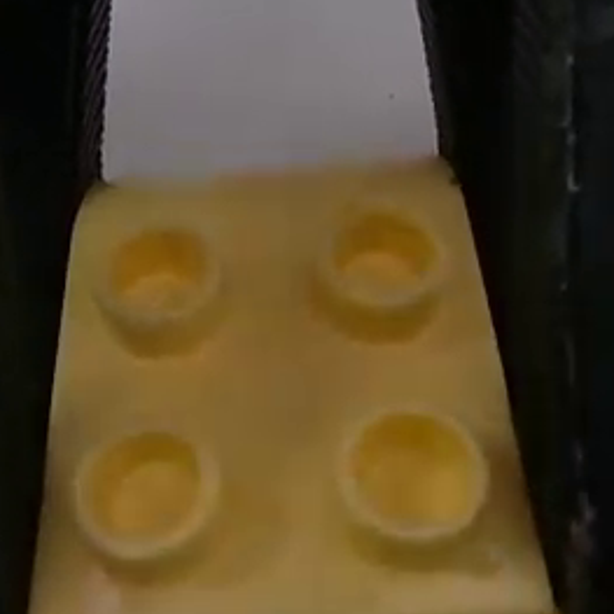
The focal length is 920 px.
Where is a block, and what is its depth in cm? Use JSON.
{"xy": [285, 510], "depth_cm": 6.2}
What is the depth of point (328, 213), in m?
0.074
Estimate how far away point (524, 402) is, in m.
0.060
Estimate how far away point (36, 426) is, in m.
0.063
